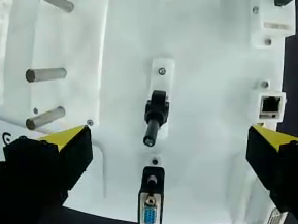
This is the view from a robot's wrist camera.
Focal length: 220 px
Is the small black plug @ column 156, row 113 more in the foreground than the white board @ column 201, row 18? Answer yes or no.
Yes
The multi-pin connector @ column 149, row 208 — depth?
0.129 m
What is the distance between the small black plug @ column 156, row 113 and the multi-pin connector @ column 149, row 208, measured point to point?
0.062 m
